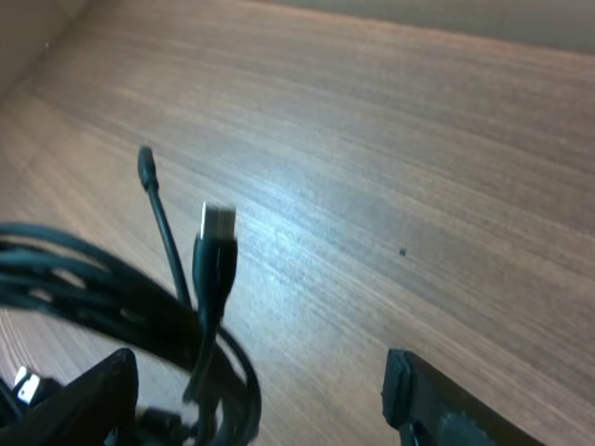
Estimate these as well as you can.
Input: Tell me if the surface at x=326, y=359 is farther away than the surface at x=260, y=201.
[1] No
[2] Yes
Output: 1
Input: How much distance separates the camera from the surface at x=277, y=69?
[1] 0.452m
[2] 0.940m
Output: 1
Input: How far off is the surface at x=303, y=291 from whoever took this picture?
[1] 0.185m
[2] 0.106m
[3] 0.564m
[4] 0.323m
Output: 4
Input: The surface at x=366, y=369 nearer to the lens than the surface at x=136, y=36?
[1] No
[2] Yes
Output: 2
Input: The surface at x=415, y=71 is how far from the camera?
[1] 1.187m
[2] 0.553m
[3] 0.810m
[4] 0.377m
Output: 4
